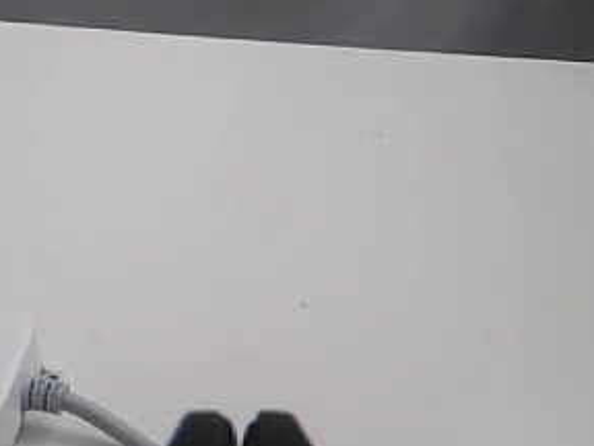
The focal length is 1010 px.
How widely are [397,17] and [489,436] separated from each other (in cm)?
91.9

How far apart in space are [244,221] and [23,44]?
0.842 feet

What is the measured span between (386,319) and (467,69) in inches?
11.15

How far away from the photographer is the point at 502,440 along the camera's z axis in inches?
15.11

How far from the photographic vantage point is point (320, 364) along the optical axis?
0.414 metres

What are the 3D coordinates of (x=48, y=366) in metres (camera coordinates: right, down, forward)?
(-0.100, 0.058, 0.401)

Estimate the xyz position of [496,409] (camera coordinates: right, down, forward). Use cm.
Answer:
(7.7, 7.2, 39.9)

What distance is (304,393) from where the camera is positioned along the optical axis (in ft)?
1.304

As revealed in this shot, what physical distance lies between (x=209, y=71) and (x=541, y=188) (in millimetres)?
225

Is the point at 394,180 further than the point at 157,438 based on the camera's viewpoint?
Yes

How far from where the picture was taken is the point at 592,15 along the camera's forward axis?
48.39 inches

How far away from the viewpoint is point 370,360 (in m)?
0.419

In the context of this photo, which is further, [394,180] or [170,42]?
[170,42]

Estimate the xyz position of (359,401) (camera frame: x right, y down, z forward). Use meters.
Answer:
(0.024, 0.070, 0.396)

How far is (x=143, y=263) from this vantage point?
46.5 cm

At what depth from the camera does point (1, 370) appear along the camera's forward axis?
1.154 feet

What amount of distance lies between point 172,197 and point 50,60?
0.187m

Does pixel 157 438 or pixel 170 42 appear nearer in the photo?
pixel 157 438

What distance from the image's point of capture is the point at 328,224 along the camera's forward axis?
50.5 cm

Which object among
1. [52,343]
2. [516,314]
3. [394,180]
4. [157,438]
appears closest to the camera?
[157,438]

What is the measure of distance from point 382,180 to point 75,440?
0.241 metres

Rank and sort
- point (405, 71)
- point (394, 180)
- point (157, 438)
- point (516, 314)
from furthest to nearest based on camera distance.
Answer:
point (405, 71)
point (394, 180)
point (516, 314)
point (157, 438)

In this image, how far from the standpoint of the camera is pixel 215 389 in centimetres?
39.6
